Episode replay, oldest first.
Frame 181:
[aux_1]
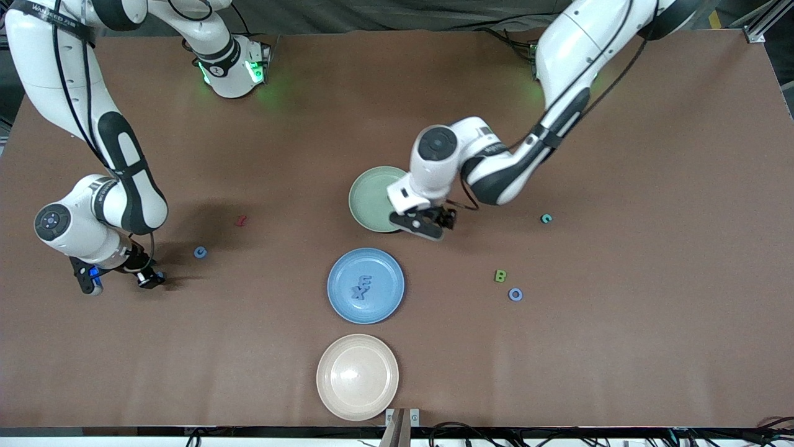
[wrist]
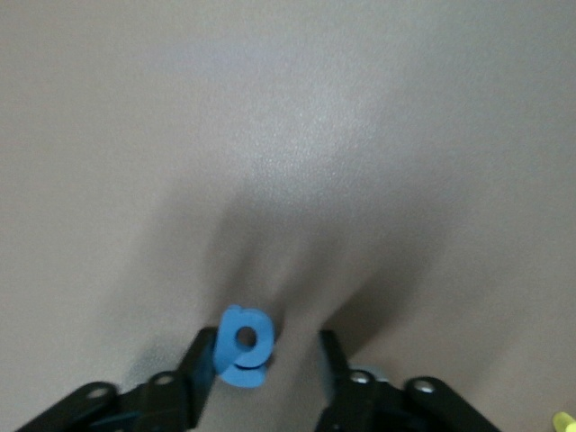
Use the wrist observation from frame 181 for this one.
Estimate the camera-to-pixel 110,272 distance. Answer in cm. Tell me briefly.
From the lens, pixel 110,272 is about 14.8 cm away.

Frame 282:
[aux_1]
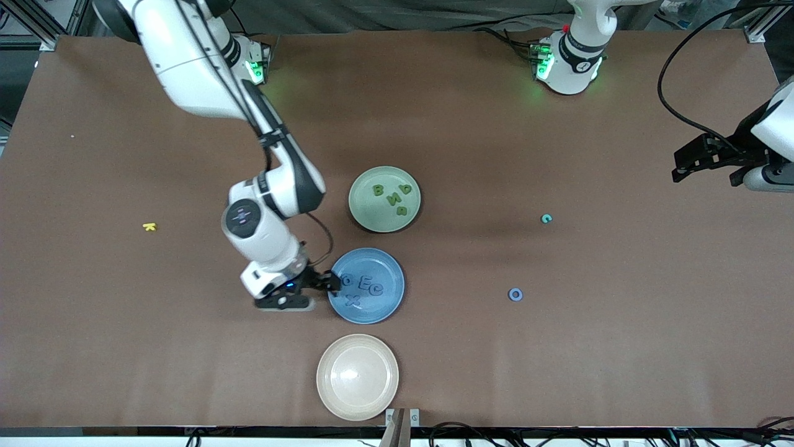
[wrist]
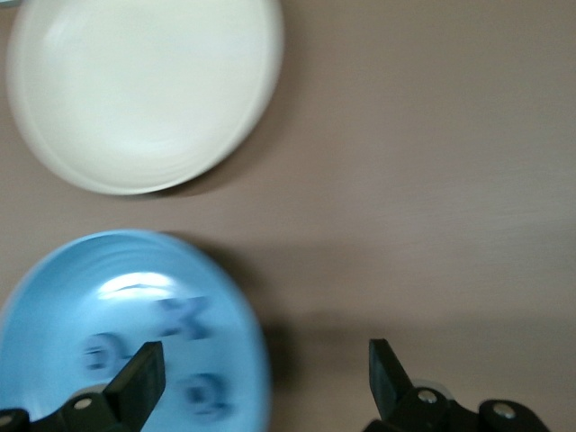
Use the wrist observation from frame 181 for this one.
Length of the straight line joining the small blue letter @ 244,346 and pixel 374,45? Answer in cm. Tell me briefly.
The segment joining the small blue letter @ 244,346 and pixel 374,45 has a length of 13.6 cm.

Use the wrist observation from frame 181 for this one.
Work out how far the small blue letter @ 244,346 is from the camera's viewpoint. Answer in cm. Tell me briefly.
In camera coordinates, the small blue letter @ 244,346 has a depth of 14.7 cm.

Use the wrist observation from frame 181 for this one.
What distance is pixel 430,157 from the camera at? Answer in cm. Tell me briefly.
Looking through the camera, pixel 430,157 is about 14.3 cm away.

